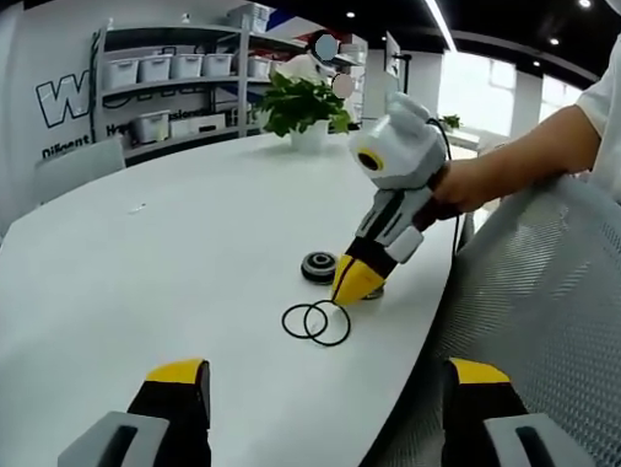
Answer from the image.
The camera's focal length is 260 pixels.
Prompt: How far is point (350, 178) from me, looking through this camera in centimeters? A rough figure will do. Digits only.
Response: 66

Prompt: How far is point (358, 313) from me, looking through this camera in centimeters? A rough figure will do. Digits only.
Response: 25

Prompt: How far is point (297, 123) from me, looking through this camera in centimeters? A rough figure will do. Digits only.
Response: 89

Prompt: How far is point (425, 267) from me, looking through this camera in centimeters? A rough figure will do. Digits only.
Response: 32

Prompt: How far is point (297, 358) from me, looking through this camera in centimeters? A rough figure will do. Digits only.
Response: 20

